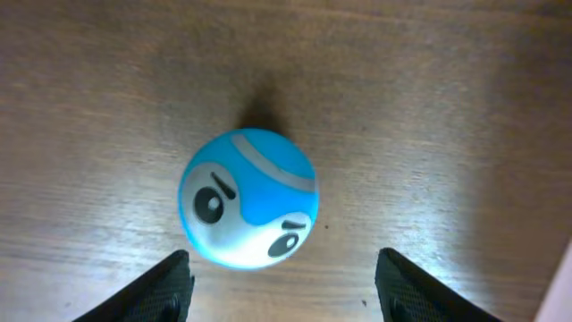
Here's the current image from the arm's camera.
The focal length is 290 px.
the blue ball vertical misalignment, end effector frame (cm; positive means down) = -1.6
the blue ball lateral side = left
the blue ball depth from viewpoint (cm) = 10.0
